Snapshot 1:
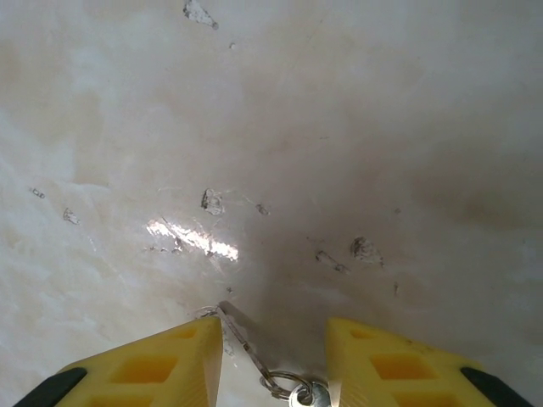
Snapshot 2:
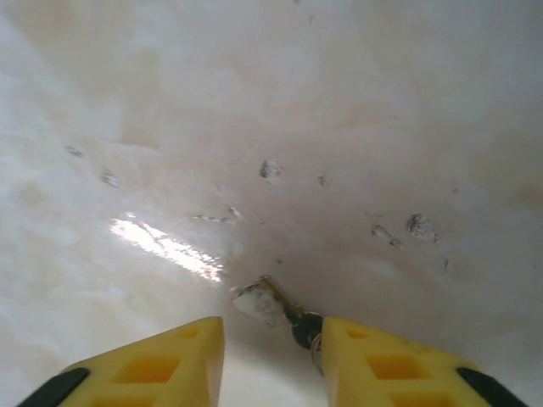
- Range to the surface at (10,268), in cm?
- It's roughly 12.4cm from the lens.
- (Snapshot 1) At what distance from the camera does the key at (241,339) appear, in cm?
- Looks like 10.7cm.
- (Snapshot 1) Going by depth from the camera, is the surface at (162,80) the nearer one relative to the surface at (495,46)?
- nope
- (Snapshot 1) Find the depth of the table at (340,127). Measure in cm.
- I'd estimate 8.8cm.
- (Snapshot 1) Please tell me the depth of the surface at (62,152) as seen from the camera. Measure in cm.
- Roughly 11.3cm.
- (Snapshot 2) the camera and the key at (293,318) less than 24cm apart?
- yep
